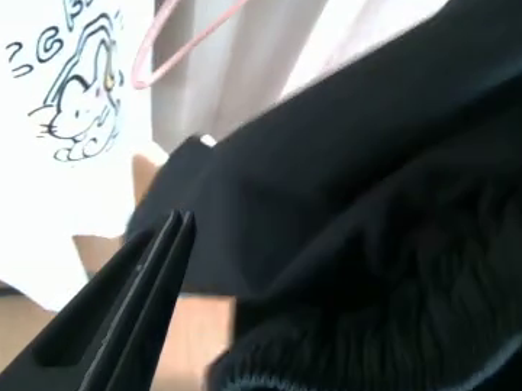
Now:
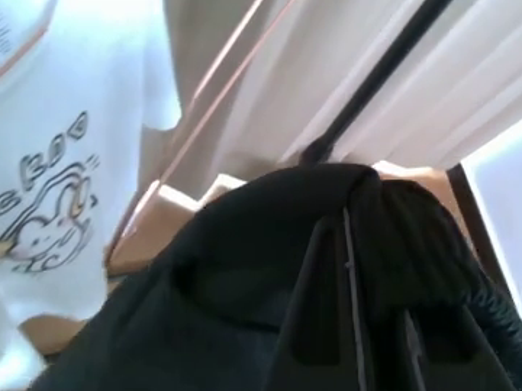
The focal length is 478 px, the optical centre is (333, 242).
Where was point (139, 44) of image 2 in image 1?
out of view
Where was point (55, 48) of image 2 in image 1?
out of view
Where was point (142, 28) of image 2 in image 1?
out of view
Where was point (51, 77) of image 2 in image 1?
out of view
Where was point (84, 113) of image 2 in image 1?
out of view
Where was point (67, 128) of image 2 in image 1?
out of view
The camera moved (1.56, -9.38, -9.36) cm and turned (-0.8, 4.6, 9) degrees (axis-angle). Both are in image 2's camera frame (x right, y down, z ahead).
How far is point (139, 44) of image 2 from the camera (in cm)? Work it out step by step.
Match in image 1: out of view, so can't triangulate
Estimated depth ≈ 54.0 cm
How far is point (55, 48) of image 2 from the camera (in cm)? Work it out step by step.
Match in image 1: out of view, so can't triangulate
Estimated depth ≈ 40.2 cm
